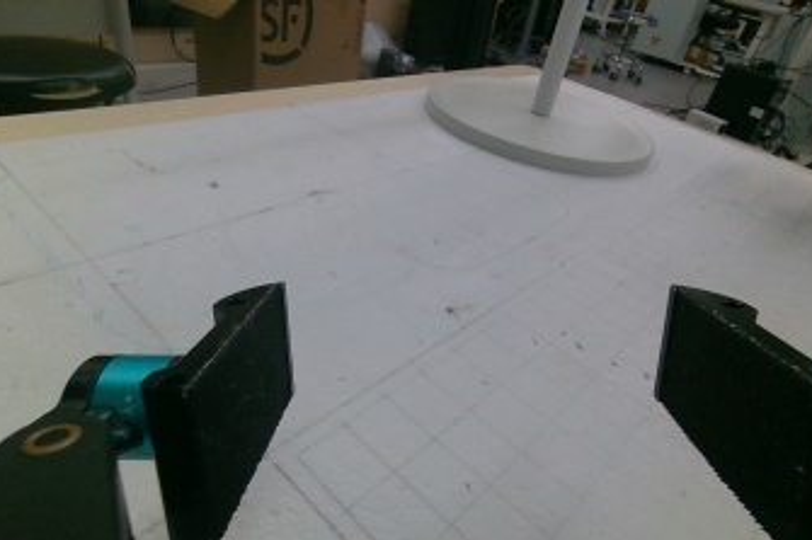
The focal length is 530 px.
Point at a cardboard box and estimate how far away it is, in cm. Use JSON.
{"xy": [272, 42], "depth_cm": 163.9}
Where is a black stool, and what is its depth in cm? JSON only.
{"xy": [15, 73], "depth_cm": 88.7}
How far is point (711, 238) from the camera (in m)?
0.362
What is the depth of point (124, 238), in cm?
23.5
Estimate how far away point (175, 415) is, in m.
0.064
